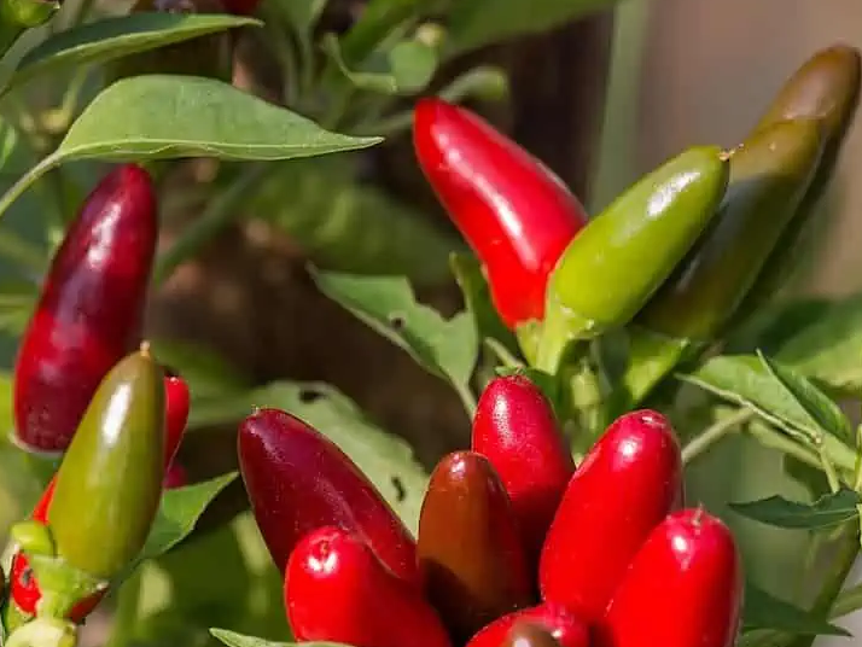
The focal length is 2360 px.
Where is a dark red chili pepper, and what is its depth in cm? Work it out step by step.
Position in the image: (86, 308)
Endpoints: (34, 449), (141, 168)
Span in pixels = sqrt((141 - 34)^2 + (449 - 168)^2) = 301 px
Actual span ≈ 5.5 cm
Depth = focal length * actual span / span in pixels = 2360 * 5.5 / 301 = 43.1 cm
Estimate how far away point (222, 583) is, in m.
0.532
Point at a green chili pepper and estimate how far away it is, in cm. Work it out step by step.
Position in the image: (112, 472)
Endpoints: (86, 573), (144, 348)
Span in pixels = sqrt((144 - 86)^2 + (573 - 348)^2) = 232 px
Actual span ≈ 3.2 cm
Depth = focal length * actual span / span in pixels = 2360 * 3.2 / 232 = 32.6 cm
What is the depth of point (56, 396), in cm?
43.6
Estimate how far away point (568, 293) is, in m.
0.419
